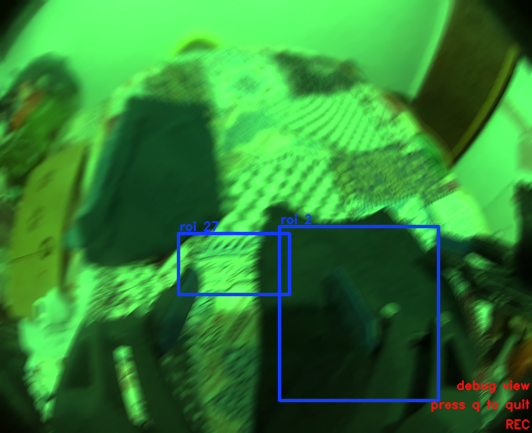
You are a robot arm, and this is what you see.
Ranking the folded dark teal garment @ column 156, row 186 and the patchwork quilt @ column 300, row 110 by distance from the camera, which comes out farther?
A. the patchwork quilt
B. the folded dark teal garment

A

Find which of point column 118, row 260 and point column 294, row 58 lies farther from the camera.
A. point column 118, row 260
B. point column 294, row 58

B

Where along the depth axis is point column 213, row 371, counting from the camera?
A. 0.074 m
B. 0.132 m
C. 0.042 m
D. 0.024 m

B

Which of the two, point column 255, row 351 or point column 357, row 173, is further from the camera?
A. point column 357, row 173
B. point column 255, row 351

A

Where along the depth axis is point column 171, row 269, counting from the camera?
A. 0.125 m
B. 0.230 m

B

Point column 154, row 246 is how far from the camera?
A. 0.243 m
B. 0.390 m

A

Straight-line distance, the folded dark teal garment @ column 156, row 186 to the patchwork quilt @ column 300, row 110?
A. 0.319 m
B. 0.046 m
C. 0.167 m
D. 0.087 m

A

